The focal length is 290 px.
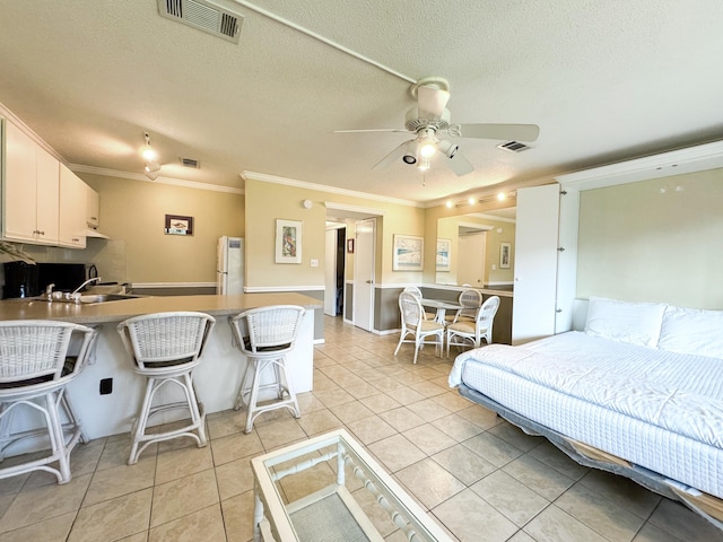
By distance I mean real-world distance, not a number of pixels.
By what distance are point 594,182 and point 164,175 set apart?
5366mm

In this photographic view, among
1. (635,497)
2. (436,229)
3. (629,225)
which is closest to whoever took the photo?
(635,497)

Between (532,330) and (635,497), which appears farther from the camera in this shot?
(532,330)

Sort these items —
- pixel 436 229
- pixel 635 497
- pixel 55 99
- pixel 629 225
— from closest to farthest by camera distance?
1. pixel 635 497
2. pixel 55 99
3. pixel 629 225
4. pixel 436 229

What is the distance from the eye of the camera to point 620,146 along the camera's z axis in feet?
9.02

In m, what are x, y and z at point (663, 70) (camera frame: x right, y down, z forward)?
(1.74, -1.15, 1.67)

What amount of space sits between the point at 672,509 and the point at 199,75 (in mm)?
3684

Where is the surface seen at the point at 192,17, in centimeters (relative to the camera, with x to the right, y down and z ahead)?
(-81, -122, 139)

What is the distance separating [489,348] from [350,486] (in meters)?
1.40

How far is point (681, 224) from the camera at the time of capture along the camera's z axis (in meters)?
2.79

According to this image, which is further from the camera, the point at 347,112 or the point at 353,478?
the point at 347,112

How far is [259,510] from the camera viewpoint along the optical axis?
1.18m

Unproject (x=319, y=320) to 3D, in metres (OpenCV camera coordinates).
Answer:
(-0.64, 0.74, 4.39)

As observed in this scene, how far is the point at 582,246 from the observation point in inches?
134

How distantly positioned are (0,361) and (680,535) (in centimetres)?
344

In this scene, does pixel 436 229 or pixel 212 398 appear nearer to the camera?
pixel 212 398

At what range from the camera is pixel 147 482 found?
166 centimetres

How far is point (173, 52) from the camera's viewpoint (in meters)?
1.63

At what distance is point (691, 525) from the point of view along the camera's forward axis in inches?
57.3

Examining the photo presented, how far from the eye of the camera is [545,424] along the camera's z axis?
69.7 inches

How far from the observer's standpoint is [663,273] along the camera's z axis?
289cm

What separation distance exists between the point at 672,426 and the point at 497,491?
91 centimetres

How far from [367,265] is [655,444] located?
14.6 feet
